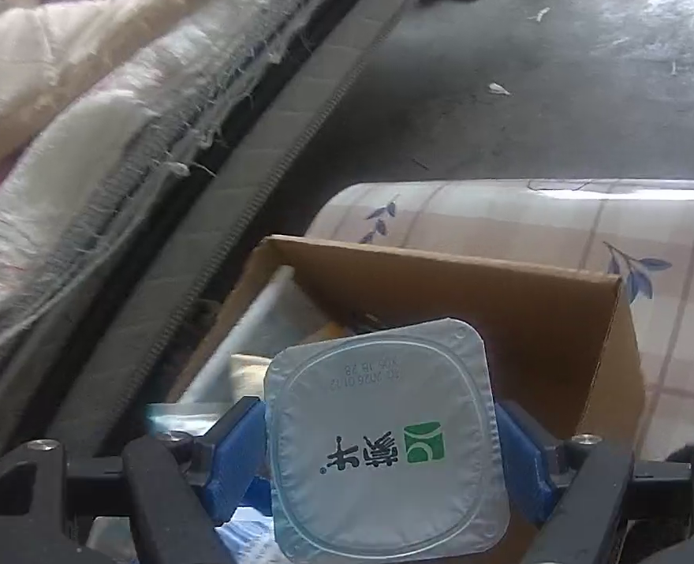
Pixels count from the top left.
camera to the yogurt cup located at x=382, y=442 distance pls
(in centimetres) Roughly 12.8 centimeters
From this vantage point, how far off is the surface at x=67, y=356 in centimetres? Roughly 62.5 centimeters
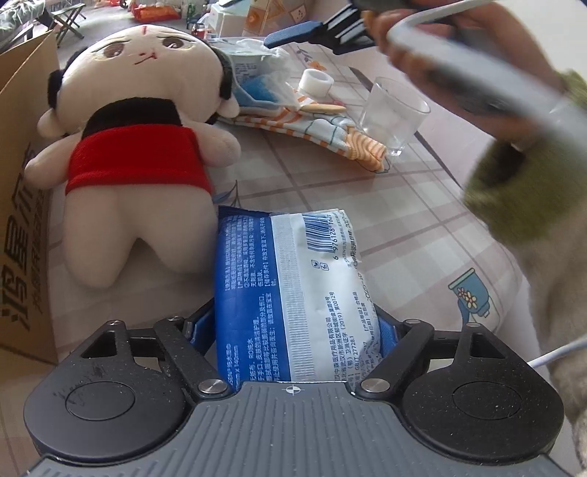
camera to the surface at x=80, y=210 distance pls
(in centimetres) Roughly 11.2 centimeters
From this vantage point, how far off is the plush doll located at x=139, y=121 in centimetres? Roughly 12.4 centimeters
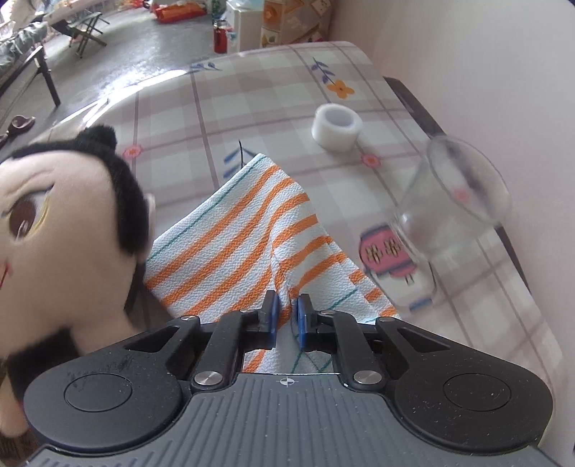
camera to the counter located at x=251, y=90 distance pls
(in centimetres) Roughly 26.8 centimeters
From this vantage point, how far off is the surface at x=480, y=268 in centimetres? Roughly 19.8 centimeters
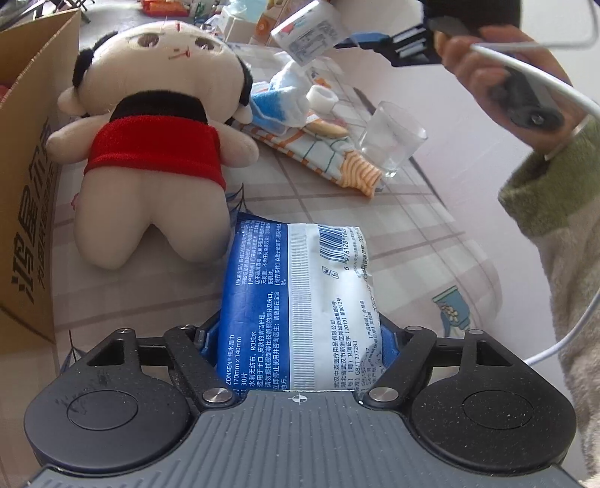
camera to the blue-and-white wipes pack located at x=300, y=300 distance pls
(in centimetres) Roughly 11.4 centimeters
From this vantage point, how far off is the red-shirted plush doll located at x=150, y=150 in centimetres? Roughly 13.0 centimeters
